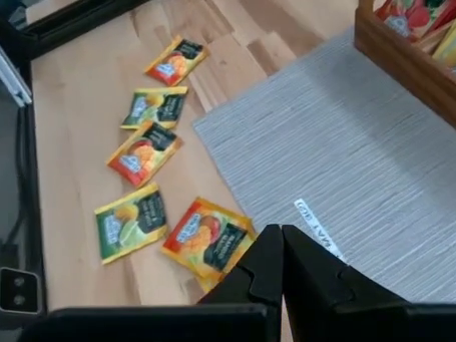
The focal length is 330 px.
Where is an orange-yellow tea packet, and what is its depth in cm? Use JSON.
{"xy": [211, 237], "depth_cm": 30.6}
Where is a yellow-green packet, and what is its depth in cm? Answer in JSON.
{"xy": [131, 219], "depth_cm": 34.4}
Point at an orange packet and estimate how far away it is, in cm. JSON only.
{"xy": [184, 53], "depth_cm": 45.5}
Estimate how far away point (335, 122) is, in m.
0.345
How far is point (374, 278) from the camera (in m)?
0.264
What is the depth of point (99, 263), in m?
0.332
